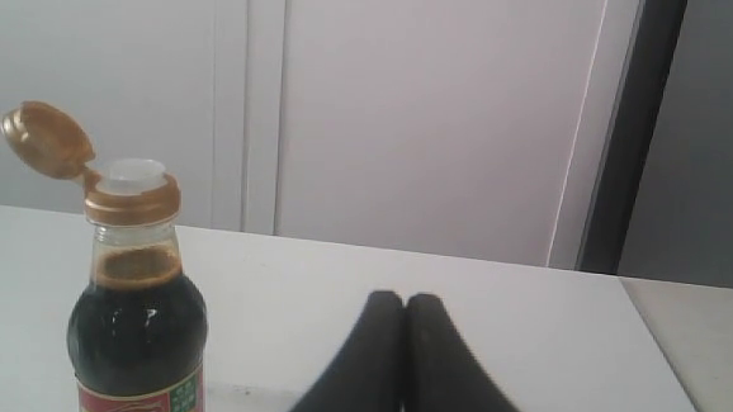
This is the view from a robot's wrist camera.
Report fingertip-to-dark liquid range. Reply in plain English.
Distance from the claw tips to the dark liquid is estimated at 22.6 cm.
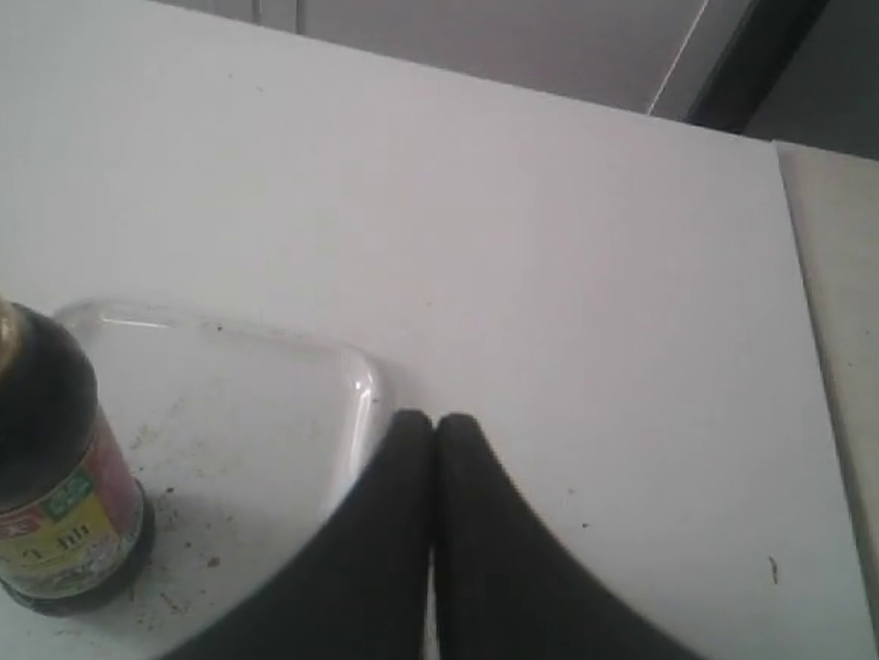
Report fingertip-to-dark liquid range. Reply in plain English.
Distance from the claw tips to the dark liquid is estimated at 16.5 cm.
